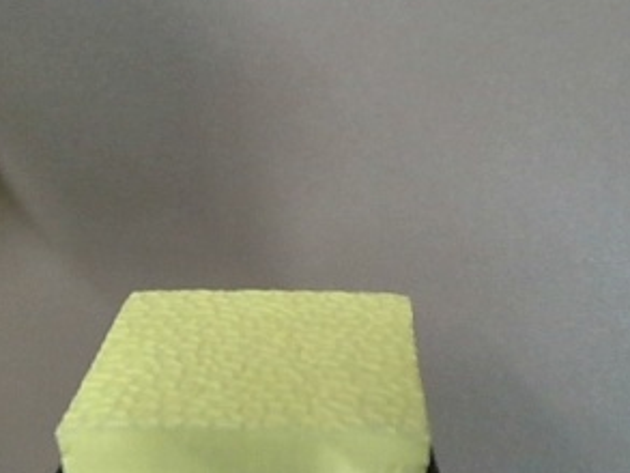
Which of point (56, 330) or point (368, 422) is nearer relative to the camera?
point (368, 422)

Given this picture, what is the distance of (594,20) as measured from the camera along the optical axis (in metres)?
0.261

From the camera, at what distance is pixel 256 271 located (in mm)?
289

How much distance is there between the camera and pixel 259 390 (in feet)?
0.451

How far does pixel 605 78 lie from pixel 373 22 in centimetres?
7.7

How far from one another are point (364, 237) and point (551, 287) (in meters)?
0.065

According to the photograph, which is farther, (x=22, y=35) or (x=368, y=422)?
(x=22, y=35)

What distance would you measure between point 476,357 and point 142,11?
0.162 metres

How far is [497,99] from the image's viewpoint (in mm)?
269

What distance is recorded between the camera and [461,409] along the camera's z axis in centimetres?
29.5

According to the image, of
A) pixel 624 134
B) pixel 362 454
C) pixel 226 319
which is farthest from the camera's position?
pixel 624 134

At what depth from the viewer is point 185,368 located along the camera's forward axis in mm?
144

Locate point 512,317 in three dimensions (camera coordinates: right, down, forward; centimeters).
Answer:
(6.7, 2.7, 28.6)

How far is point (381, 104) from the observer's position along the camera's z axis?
0.272 m

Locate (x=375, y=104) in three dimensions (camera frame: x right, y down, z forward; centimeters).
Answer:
(2.0, -4.4, 27.3)

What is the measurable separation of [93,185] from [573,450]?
0.190 metres

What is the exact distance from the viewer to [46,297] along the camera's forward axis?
0.297 m
